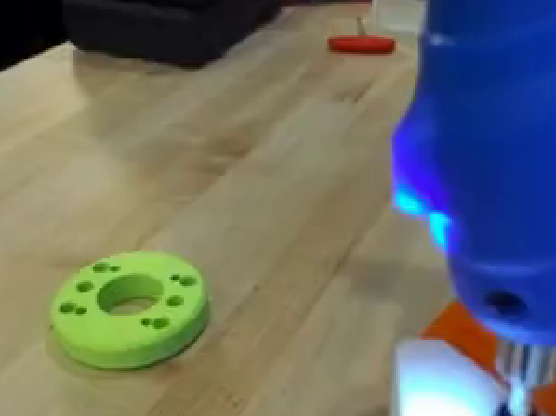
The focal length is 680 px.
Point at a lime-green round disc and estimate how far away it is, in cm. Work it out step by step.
Location: (119, 338)
Edges: (56, 335), (204, 285)
Size in the image = √((204 - 56)² + (335 - 285)²) = 156 px
Actual size ≈ 8.5 cm
Distance = focal length · actual size / size in the image = 680 · 8.5 / 156 = 37.1 cm
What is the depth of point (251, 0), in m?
0.794
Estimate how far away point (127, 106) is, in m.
0.648
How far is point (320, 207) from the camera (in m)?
0.524
